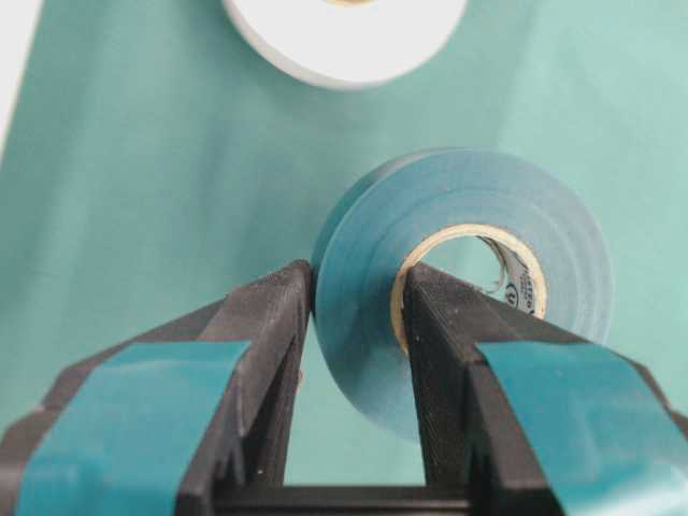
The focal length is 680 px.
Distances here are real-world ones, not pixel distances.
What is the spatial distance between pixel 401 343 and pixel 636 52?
17.1cm

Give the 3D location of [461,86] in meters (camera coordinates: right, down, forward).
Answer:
(0.044, -0.057, 0.234)

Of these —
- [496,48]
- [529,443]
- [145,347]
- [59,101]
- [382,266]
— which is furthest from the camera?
[496,48]

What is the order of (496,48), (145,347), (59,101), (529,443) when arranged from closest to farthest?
(529,443) < (145,347) < (59,101) < (496,48)

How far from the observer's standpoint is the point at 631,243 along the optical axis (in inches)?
9.96

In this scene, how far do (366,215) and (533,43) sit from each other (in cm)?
13.8

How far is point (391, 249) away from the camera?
137mm

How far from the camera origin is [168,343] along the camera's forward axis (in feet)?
0.304

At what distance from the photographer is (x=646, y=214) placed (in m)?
0.254

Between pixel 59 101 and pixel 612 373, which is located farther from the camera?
pixel 59 101

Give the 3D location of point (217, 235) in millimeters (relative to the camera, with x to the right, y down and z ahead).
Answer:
(-37, -6, 218)

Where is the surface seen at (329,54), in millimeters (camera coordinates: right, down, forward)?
(-1, -59, 204)

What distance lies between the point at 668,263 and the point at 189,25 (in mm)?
192

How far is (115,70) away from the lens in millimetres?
207

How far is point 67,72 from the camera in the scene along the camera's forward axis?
20.3cm

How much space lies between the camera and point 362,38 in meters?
0.205

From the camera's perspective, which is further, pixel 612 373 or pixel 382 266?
pixel 382 266

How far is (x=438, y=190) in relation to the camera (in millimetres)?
136

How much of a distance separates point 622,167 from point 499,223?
136 millimetres

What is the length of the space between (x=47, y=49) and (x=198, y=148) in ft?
0.170

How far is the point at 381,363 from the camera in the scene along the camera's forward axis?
0.141 meters

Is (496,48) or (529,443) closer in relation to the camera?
(529,443)
